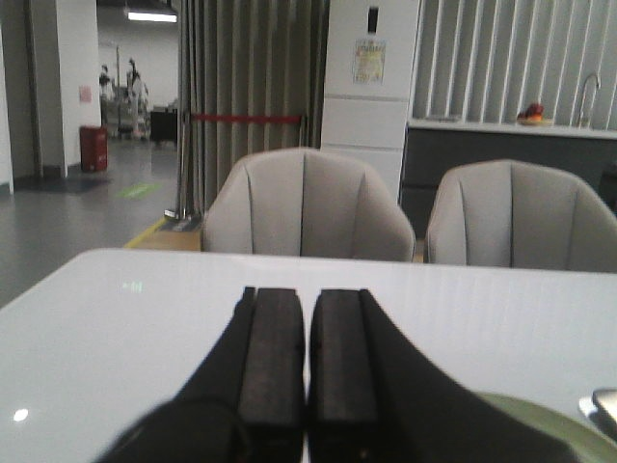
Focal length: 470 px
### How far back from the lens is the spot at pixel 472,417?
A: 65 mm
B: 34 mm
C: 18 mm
A: 65 mm

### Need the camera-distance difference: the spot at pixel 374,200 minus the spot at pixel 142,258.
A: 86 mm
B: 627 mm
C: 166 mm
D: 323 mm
D: 323 mm

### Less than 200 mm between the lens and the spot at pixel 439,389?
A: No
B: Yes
B: Yes

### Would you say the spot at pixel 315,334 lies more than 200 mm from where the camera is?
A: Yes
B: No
B: No

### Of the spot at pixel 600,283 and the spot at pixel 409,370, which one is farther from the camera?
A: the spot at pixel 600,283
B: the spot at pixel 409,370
A: the spot at pixel 600,283

